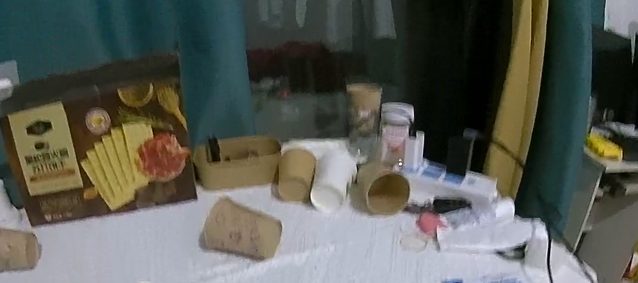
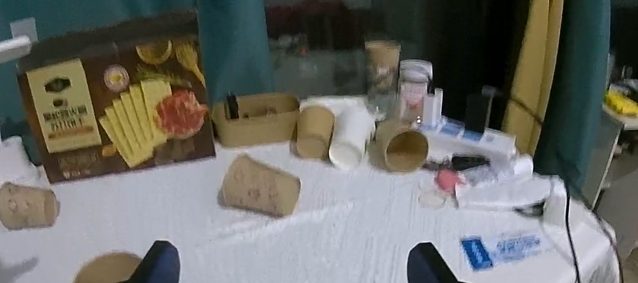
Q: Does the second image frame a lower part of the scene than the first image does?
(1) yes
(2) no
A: 1
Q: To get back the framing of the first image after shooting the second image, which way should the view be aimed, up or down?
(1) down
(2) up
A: 2
